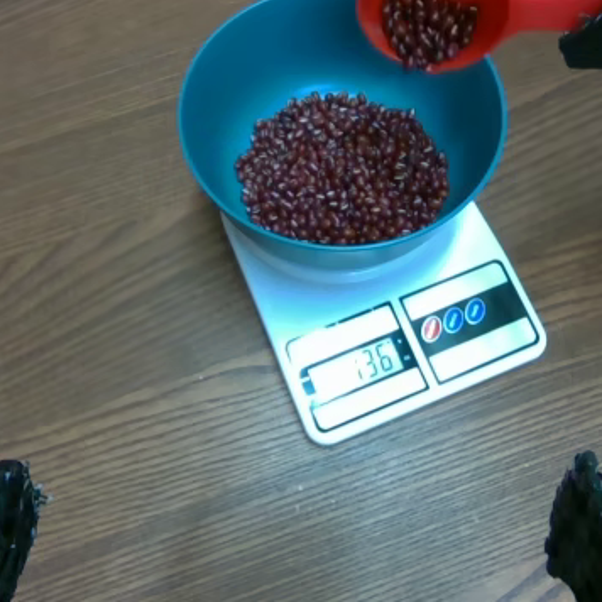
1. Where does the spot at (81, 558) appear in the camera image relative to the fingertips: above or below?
Below
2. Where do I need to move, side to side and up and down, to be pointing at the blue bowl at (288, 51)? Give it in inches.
0.4 to the left, then 2.4 up
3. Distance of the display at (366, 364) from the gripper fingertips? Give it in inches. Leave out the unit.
8.9
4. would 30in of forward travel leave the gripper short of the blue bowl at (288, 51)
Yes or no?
No
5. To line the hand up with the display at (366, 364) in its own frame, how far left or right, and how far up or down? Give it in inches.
1.4 to the right, then 4.0 down
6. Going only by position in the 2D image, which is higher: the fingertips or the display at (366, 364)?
The display at (366, 364)
